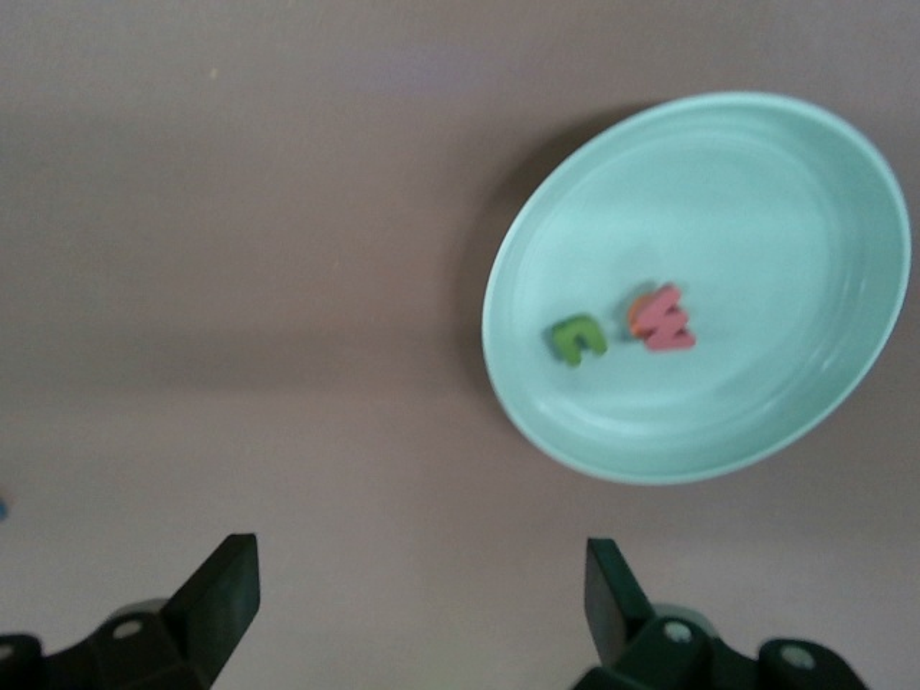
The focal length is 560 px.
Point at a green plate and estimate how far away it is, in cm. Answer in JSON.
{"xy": [807, 189], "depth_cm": 25.0}
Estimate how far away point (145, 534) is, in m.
0.356
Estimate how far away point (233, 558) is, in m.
0.134
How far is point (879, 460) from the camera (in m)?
0.337
